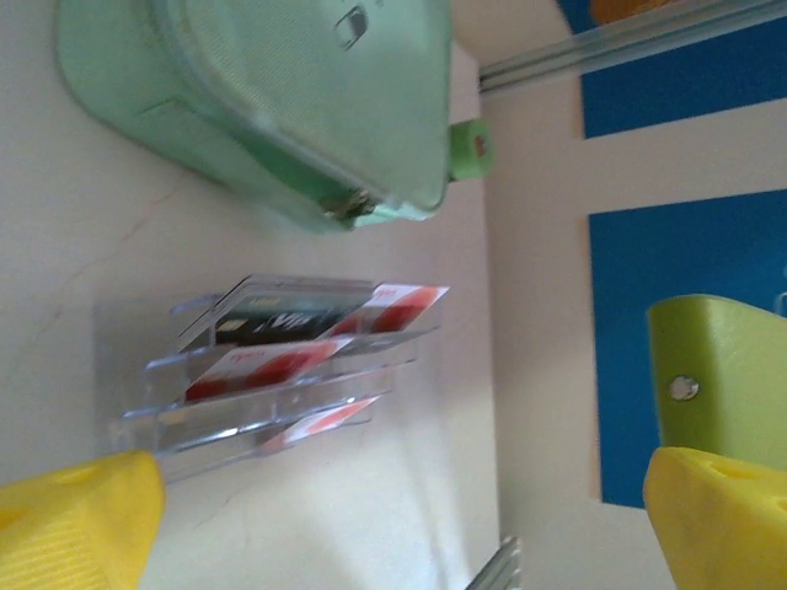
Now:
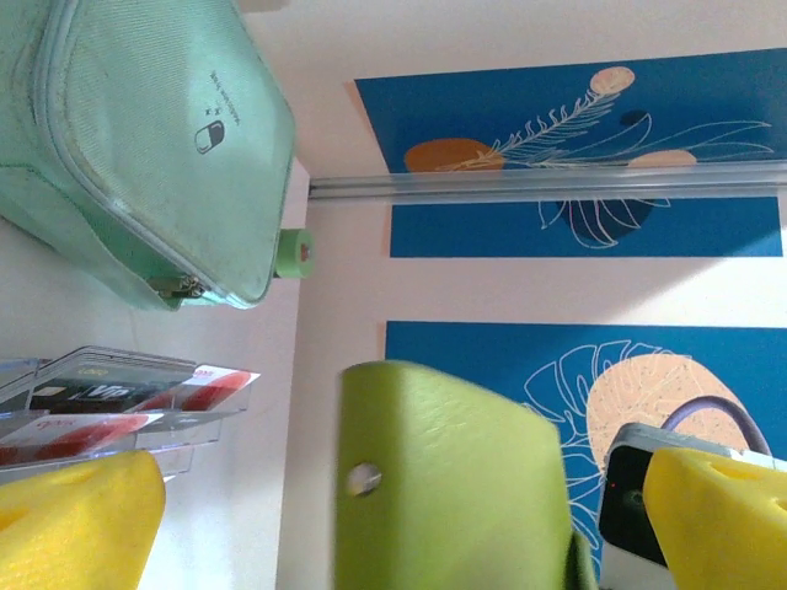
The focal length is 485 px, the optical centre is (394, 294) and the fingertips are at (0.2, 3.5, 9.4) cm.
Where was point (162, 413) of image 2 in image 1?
[351, 338]
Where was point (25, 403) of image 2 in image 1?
[210, 339]
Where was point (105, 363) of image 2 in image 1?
[273, 291]
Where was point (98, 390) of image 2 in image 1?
[280, 319]
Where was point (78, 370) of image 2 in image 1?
[249, 301]
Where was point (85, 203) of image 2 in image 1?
[233, 127]
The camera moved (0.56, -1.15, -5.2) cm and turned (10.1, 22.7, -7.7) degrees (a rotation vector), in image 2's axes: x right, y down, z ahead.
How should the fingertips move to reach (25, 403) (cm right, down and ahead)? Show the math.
Match in image 1: (210, 339)
Lens distortion: small
With the camera's turn undone = (210, 339) rotated by (-10.1, -22.7, 7.7) degrees = (-92, 406)
Shift in x = -92 - 25 = -117 px
Pixels from centre = -92 - 394 = -486 px
Depth = (focal length × move right - pixels from centre × move ahead) / shift = (485 × 0.56 - (-486) × (-5.2)) / (-117) = (271.6 - 2527.2) / (-117) = -2255.6 / (-117) = 19.3 cm
Right of the camera ≈ -14.9 cm
Down from the camera ≈ 4.4 cm
From the fingertips = (right, down, depth) - fingertips = (-14.9, 4.4, 19.3) - (0.2, 3.5, 9.4) = (-15.1, 0.9, 9.9) cm
Between the fingers? no
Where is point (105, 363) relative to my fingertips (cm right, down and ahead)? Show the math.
Match in image 1: (273, 291)
Lens distortion: small
With the camera's turn undone = (273, 291) rotated by (-10.1, -22.7, 7.7) degrees = (25, 352)
Shift in x = 25 - 105 = -80 px
Pixels from centre = 25 - 394 = -369 px
Depth = (focal length × move right - pixels from centre × move ahead) / shift = (485 × 0.56 - (-369) × (-5.2)) / (-80) = (271.6 - 1918.8) / (-80) = -1647.2 / (-80) = 20.6 cm
Right of the camera = (x - centre x) × depth / focal length = (105 - 394) × 20.6 / 485 = -12.3 cm
Down from the camera = (y - centre y) × depth / focal length = (363 - 294) × 20.6 / 485 = 2.9 cm
From the fingertips = (right, down, depth) - fingertips = (-12.3, 2.9, 20.6) - (0.2, 3.5, 9.4) = (-12.5, -0.6, 11.2) cm
Between the fingers? no
